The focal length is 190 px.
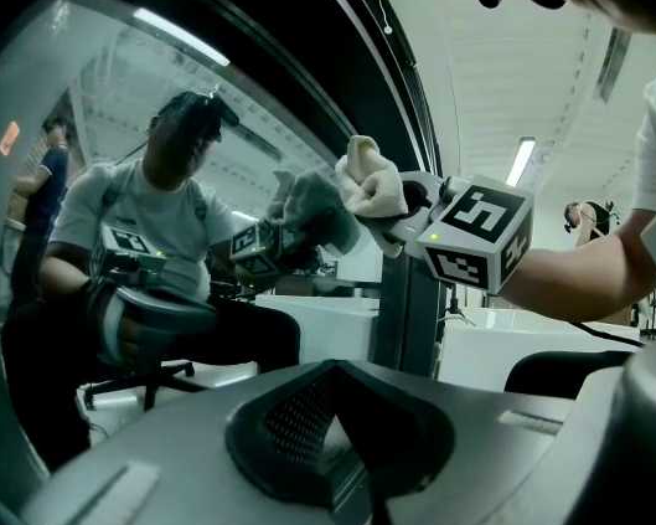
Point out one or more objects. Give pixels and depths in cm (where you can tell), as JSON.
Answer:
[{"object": "office chair", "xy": [150, 380]}, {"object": "cloth", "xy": [370, 183], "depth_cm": 16.7}]

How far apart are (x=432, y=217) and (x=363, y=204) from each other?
6.4 cm

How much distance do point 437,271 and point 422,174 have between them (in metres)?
0.119

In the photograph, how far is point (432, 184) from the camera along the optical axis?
18.4 centimetres

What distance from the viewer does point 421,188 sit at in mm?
191

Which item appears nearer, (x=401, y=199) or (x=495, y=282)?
(x=495, y=282)

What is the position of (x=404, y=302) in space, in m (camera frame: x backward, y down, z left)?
(-0.571, 0.128, -0.249)

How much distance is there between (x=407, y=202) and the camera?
0.210 meters

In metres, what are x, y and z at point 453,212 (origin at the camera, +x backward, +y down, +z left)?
(-0.128, -0.040, -0.097)

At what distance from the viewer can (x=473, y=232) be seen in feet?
0.353

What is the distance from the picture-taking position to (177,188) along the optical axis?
1.267ft

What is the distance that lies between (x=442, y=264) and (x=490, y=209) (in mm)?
59

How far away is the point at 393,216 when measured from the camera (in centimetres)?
19.4

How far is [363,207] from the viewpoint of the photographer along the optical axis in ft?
0.553

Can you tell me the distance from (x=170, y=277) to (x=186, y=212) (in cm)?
16.8

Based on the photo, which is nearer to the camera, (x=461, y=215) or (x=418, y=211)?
(x=461, y=215)

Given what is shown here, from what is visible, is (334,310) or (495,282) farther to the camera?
(334,310)

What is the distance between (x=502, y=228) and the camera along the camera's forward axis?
0.092 meters
